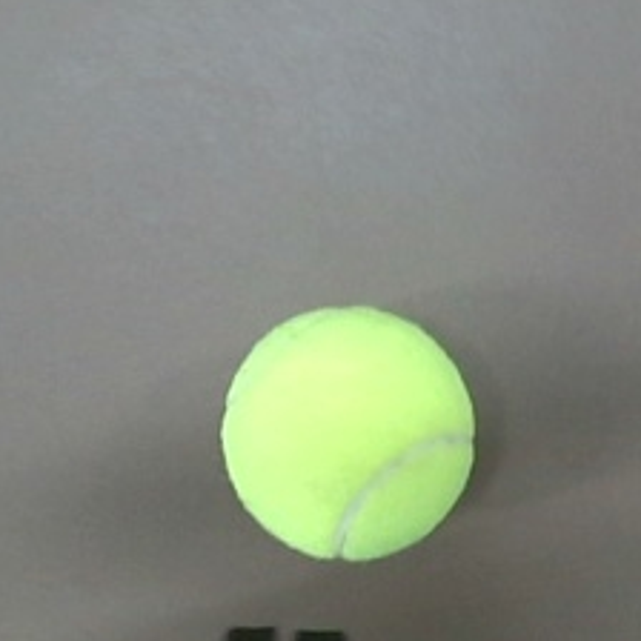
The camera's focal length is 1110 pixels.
- Would you mind estimating how wide the ball is? Measure in cm.
- The ball: about 6.5cm.
